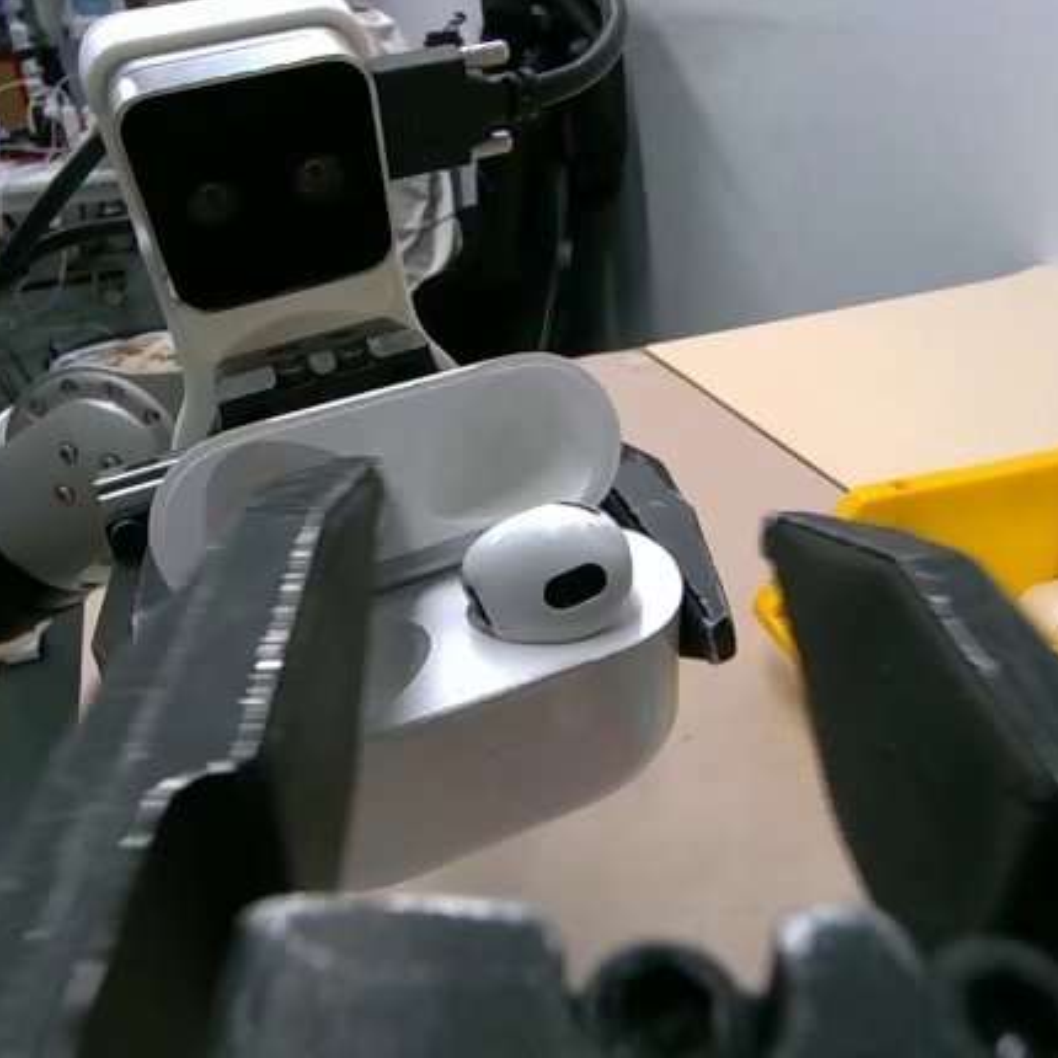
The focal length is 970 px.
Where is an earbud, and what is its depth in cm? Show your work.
Pixel: (547, 579)
Opposite edges: (463, 573), (631, 573)
Apparent span = 631 - 463 = 168 px
True span ≈ 1.9 cm
Depth = focal length × true span / apparent span = 970 × 1.9 / 168 = 11.0 cm
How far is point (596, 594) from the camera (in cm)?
10.8
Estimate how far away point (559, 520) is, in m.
0.109
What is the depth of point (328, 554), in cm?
7.6
